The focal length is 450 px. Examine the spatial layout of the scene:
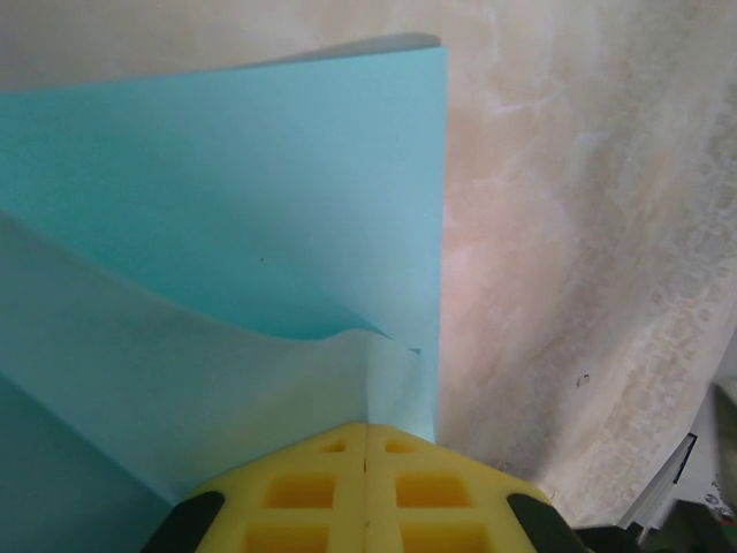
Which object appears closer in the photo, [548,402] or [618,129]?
[618,129]

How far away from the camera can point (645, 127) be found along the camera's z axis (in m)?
0.139

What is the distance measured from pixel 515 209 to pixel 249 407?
0.073 m

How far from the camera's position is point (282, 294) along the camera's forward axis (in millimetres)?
67

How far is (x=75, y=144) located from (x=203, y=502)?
0.156 feet

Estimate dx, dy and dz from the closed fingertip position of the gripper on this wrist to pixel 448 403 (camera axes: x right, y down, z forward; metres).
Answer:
(0.021, -0.003, 0.021)

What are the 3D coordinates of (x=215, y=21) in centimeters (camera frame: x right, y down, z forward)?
(-1.6, -2.8, 4.9)

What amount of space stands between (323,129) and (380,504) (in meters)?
0.052

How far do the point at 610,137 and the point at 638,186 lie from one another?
3.7 centimetres

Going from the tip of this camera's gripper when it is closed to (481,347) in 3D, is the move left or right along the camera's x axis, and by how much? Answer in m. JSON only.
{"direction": "right", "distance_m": 0.030}

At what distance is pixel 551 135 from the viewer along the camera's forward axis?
0.340 ft

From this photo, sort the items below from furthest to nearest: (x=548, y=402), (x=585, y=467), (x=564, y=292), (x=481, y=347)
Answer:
(x=585, y=467), (x=548, y=402), (x=564, y=292), (x=481, y=347)

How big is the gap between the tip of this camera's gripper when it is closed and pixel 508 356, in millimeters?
55

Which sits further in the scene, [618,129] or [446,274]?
[618,129]

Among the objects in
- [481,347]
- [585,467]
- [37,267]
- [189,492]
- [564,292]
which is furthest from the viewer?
[585,467]

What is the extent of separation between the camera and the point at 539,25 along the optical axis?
0.286 feet

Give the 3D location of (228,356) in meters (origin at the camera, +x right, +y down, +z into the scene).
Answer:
(-0.019, 0.011, 0.063)

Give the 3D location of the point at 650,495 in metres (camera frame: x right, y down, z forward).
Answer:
(0.319, 0.238, 0.494)

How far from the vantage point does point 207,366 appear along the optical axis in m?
0.061

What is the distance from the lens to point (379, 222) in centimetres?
7.5

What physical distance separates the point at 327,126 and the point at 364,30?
0.046ft

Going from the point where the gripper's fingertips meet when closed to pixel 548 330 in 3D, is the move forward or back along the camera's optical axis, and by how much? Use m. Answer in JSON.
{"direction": "forward", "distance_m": 0.048}

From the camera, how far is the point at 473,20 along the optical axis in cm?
7.5

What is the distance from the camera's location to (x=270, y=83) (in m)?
0.055

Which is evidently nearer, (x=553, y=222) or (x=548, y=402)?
(x=553, y=222)

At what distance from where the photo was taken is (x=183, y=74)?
0.049 metres

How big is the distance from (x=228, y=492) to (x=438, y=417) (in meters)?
0.062
